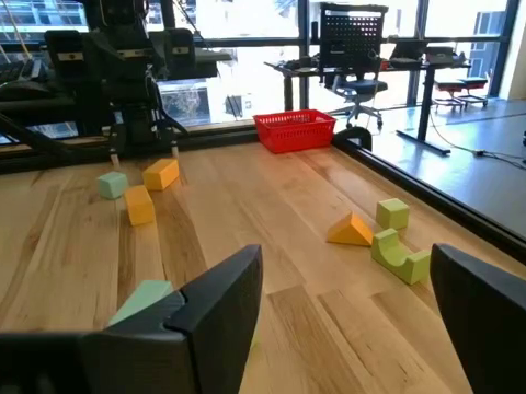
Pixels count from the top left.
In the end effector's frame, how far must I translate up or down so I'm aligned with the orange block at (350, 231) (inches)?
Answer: down: 5.1 in
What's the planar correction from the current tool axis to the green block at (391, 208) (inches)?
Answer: right: 3.3 in / down: 4.5 in
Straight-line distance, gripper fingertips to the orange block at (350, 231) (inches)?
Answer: ~12.4 in
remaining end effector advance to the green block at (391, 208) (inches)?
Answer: ~12.6 in
